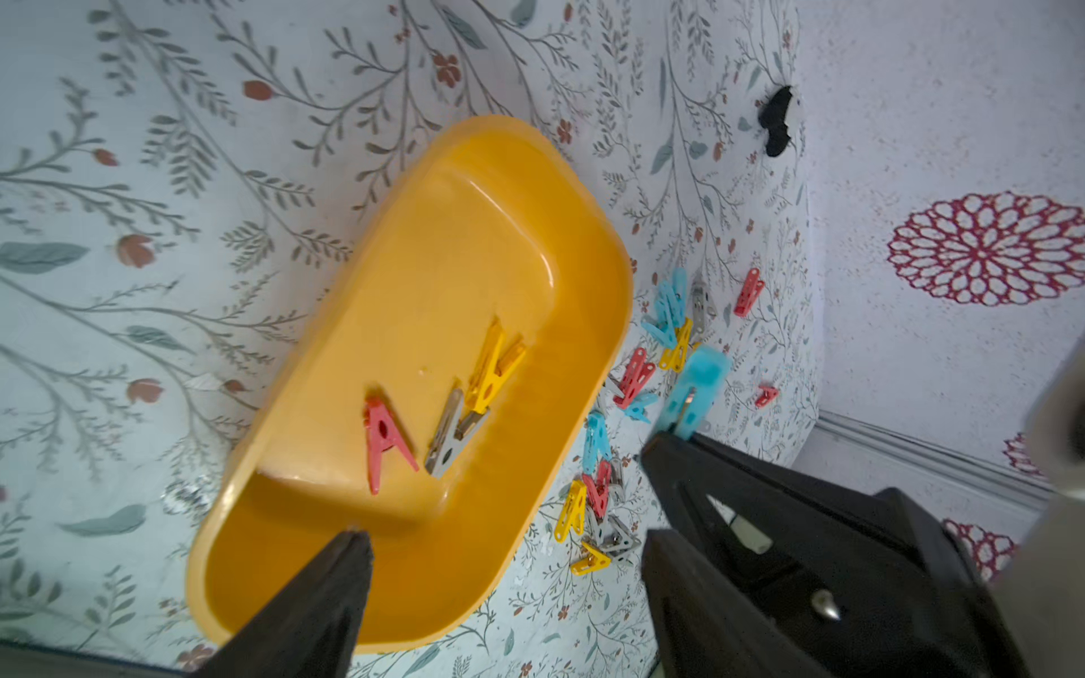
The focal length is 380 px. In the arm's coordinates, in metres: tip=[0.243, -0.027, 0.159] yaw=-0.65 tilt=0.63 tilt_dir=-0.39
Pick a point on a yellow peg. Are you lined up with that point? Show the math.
Yellow peg: pixel (570, 518)
Spot straight below the gripper: (363, 362)
Offset right in the picture: about 0.164 m
Offset up in the picture: about -0.188 m
Picture right, in the arm's axes = (cos(yaw), sin(yaw)) = (cos(-0.65), sin(-0.65)) = (0.796, -0.605)
Picture up, in the arm's axes = (-sin(yaw), cos(yaw)) = (0.605, 0.796)
Move = offset right * picture right + offset up * picture up = 0.164 * (0.796, -0.605) + (-0.188) * (0.605, 0.796) = (0.017, -0.249) m
Target = tip + move = (0.243, -0.027) + (0.017, -0.249) = (0.260, -0.276) m
Distance to move = sqrt(0.017^2 + (-0.249)^2) = 0.250 m
Lined up (within 0.02 m)? 0.250 >= 0.02, so no
